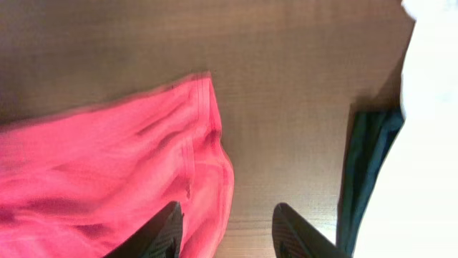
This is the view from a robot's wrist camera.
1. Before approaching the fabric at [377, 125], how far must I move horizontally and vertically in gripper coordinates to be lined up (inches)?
7.2 inches right, 1.7 inches down.
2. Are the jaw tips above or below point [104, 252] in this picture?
Above.
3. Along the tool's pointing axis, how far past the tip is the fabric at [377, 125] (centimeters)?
18.6 centimeters.
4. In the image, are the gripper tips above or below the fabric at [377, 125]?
Below.
